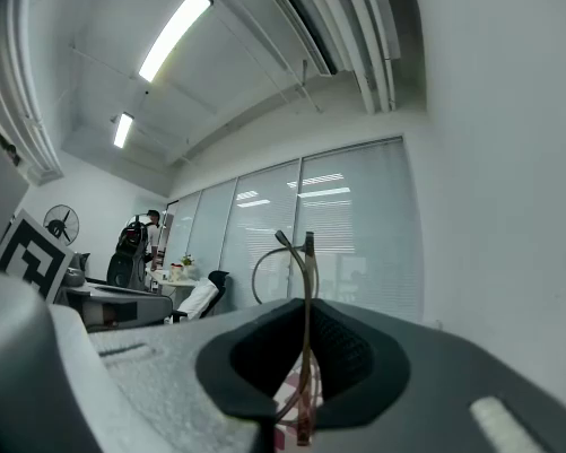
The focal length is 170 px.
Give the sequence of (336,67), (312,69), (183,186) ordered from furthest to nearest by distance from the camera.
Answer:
(183,186), (312,69), (336,67)

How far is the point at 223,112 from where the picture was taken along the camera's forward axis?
2367mm

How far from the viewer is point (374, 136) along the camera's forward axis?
1.315 metres

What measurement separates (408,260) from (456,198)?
564 mm

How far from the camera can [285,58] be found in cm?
145.8

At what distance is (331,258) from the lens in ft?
4.363

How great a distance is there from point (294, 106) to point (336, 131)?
37.51 inches

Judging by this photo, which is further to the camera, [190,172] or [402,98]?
[190,172]

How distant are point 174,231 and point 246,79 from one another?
3027 mm

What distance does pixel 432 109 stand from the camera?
89.8cm

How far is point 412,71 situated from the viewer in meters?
1.102

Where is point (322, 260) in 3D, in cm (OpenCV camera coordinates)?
(32.2, 28.3, 137.3)

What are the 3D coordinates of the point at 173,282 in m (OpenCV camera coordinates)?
(-1.334, 0.683, 1.901)

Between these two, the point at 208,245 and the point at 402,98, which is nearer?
the point at 402,98

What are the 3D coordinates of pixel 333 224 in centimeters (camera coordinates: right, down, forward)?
(42.6, -1.7, 139.1)

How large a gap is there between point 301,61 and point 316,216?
6.072 ft

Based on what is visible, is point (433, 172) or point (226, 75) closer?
point (433, 172)

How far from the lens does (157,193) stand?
13.058 feet

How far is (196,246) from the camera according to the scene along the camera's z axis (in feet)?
8.554

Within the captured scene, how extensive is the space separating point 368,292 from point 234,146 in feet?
9.231

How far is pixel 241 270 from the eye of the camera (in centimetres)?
188.8

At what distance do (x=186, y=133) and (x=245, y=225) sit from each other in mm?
2509

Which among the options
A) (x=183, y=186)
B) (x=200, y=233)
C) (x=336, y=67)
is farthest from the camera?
(x=183, y=186)
